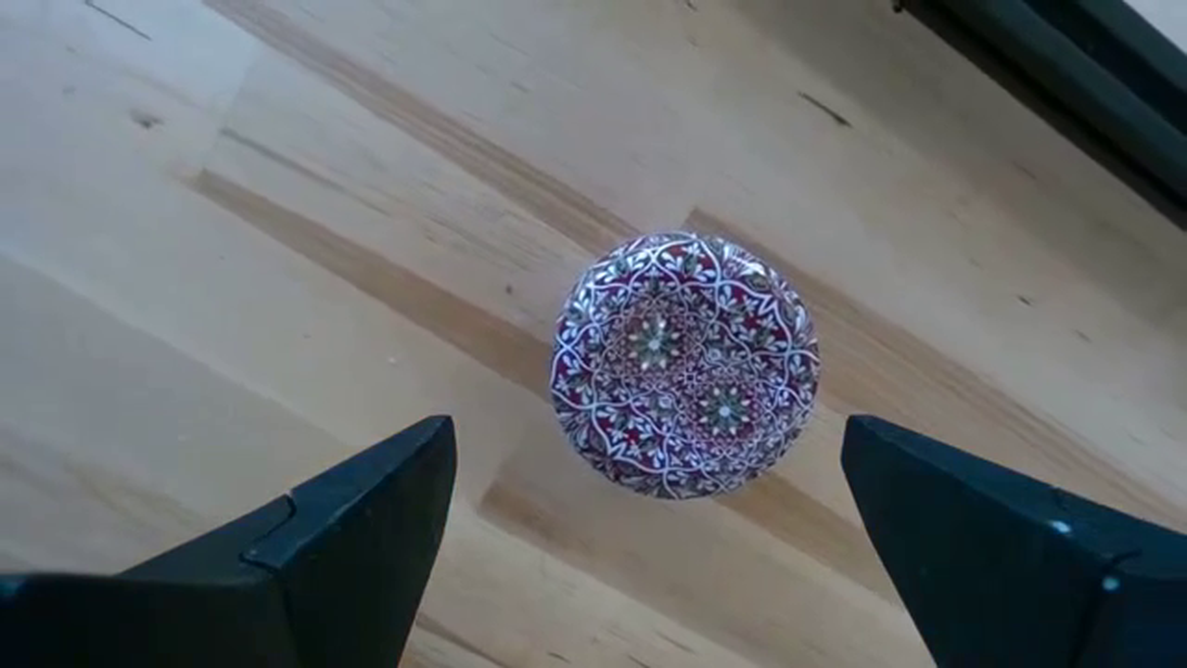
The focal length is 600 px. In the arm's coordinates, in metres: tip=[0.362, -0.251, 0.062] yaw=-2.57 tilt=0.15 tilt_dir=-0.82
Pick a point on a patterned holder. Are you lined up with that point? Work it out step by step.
Patterned holder: pixel (685, 362)
Spot straight below the gripper: (654, 389)
Offset right in the picture ≈ 0.007 m
Offset up in the picture ≈ 0.006 m
Picture right, in the arm's axes = (cos(yaw), sin(yaw)) = (cos(-2.57), sin(-2.57)) = (-0.841, -0.541)
Picture up, in the arm's axes = (-sin(yaw), cos(yaw)) = (0.541, -0.841)
Move = offset right * picture right + offset up * picture up = 0.007 * (-0.841, -0.541) + 0.006 * (0.541, -0.841) = (-0.003, -0.009) m
Target = tip + move = (0.362, -0.251) + (-0.003, -0.009) = (0.359, -0.260) m
Length of the move = sqrt((-0.003)^2 + (-0.009)^2) = 0.009 m
Lined up (within 0.02 m)? 0.009 < 0.02, so yes
